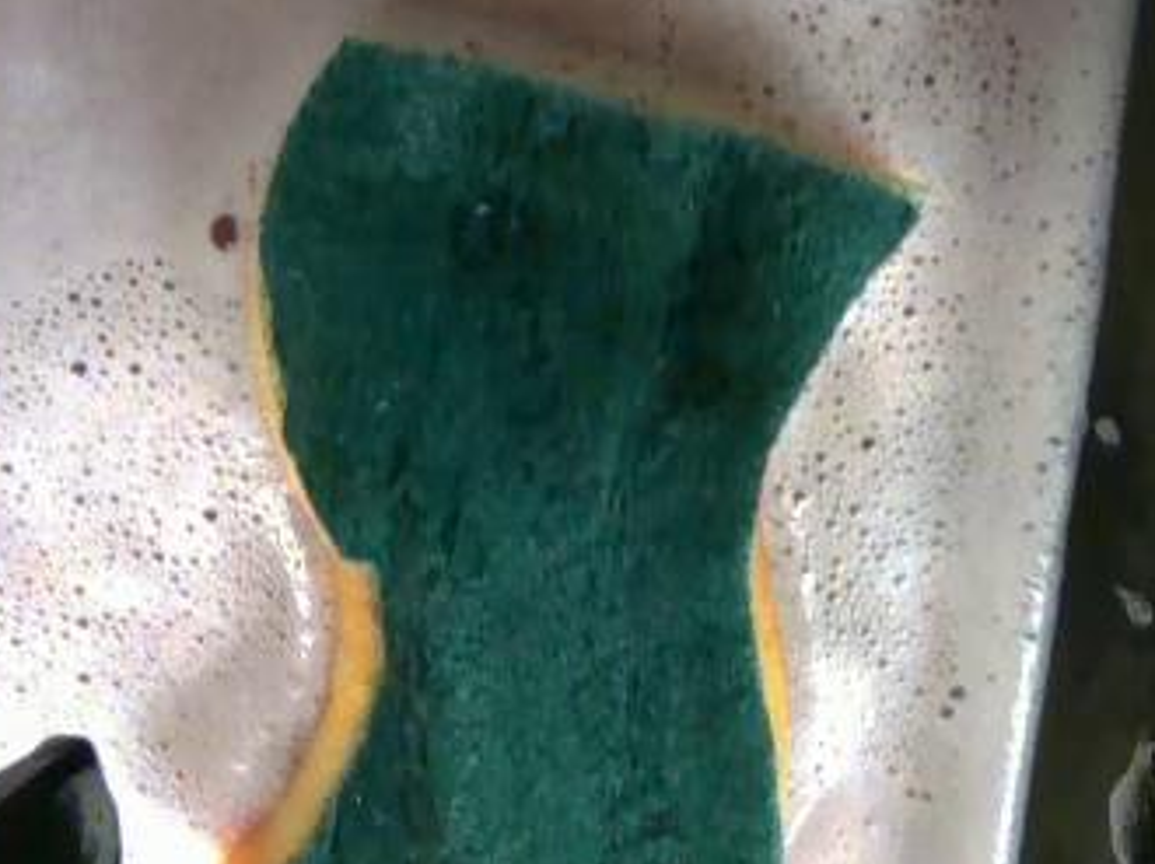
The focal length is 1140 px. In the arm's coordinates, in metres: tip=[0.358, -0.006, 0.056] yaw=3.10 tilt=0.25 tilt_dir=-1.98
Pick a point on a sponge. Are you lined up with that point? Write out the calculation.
Sponge: pixel (565, 271)
Spot straight below the gripper: (591, 634)
Error right in the image: about -0.003 m
Error up in the image: about 0.040 m
Image right, in the arm's axes = (cos(yaw), sin(yaw)) = (cos(3.10), sin(3.10)) = (-0.999, 0.042)
Image up, in the arm's axes = (-sin(yaw), cos(yaw)) = (-0.042, -0.999)
Move = error right * image right + error up * image up = -0.003 * (-0.999, 0.042) + 0.040 * (-0.042, -0.999) = (0.001, -0.040) m
Goal = tip + move = (0.358, -0.006) + (0.001, -0.040) = (0.359, -0.046) m
Length of the move = sqrt(0.001^2 + (-0.040)^2) = 0.040 m
Lined up (within 0.02 m)? 0.040 >= 0.02, so no
